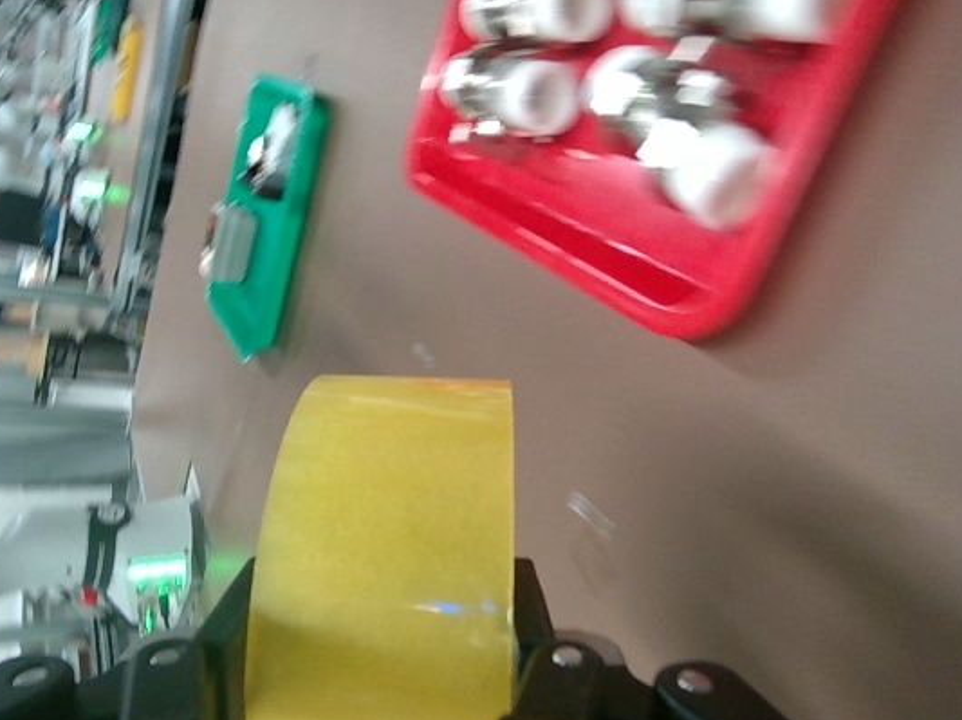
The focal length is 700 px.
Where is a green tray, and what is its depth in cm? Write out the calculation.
Location: (231, 307)
Opposite edges: (233, 342), (297, 81)
Span in the image = sqrt((297 - 233)^2 + (342 - 81)^2) = 269 px
Actual span ≈ 33.5 cm
Distance = focal length * actual span / span in the image = 700 * 33.5 / 269 = 87.2 cm
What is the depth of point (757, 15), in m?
0.28
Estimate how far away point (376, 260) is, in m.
0.64
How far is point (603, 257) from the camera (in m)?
0.38
